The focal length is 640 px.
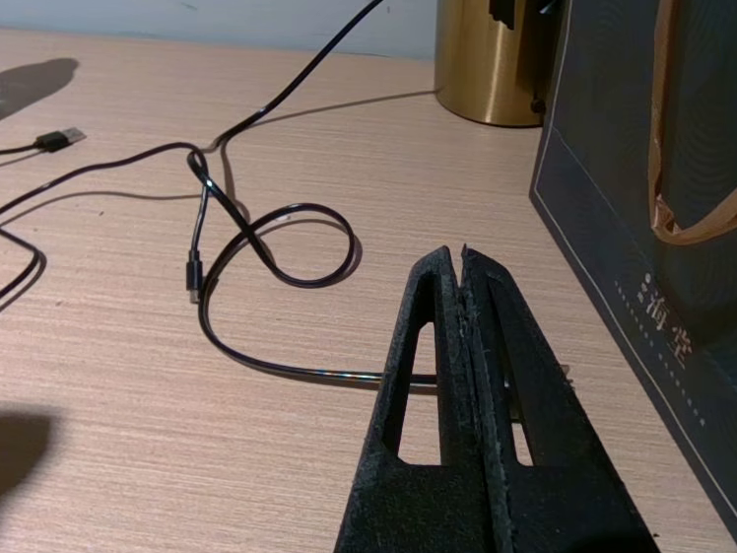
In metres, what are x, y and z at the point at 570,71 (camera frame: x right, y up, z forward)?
(0.108, 0.110, 0.339)

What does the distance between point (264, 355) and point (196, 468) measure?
68 millimetres

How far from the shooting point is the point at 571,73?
34.0cm

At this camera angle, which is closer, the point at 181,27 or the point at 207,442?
the point at 207,442

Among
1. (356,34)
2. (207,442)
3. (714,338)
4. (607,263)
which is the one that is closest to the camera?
(714,338)

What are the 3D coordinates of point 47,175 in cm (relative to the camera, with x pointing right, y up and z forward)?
(-21.9, 6.8, 44.8)

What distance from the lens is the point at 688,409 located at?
271 millimetres

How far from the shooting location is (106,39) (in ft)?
2.065

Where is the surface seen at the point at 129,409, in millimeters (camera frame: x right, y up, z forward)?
(-110, -62, 298)

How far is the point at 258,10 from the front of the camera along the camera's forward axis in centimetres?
60.4

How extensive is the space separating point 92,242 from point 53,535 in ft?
0.623

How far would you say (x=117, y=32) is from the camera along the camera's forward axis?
0.642 meters

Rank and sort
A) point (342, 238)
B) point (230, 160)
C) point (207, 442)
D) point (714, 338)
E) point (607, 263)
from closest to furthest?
point (714, 338), point (207, 442), point (607, 263), point (342, 238), point (230, 160)

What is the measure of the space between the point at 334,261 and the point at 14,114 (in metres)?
0.313

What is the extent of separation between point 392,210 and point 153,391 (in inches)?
7.41

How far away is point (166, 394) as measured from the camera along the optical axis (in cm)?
30.4

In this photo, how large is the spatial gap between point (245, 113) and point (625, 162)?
317 mm

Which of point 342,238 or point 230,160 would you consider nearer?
point 342,238

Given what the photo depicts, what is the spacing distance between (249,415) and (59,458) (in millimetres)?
81

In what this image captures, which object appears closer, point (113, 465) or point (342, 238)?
point (113, 465)

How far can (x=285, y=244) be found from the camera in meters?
0.389

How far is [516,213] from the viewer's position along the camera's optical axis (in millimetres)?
414

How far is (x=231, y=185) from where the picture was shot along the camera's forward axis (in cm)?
43.9
